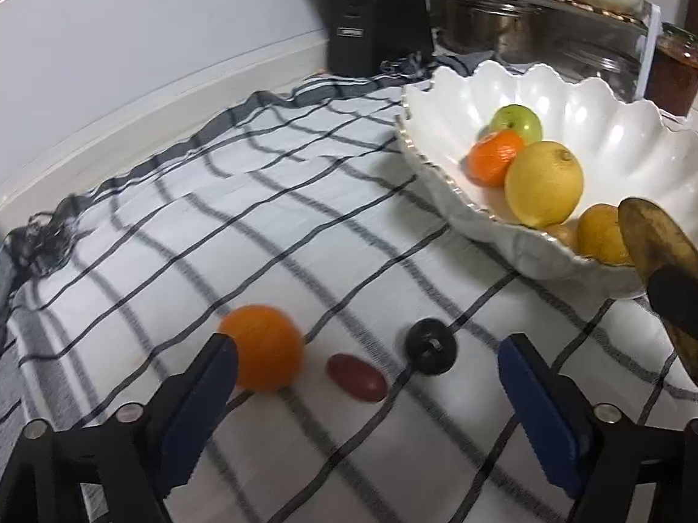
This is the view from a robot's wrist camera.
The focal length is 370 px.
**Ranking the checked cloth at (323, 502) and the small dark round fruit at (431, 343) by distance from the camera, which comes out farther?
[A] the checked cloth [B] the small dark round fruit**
B

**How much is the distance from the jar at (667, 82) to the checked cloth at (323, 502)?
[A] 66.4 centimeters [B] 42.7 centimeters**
A

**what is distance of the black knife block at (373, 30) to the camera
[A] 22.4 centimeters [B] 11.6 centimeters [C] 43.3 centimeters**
C

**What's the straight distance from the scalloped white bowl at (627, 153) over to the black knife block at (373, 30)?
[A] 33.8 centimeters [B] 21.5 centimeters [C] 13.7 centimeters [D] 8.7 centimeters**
A

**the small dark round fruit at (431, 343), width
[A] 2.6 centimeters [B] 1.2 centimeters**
A

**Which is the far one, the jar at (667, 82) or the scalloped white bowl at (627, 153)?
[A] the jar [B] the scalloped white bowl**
A

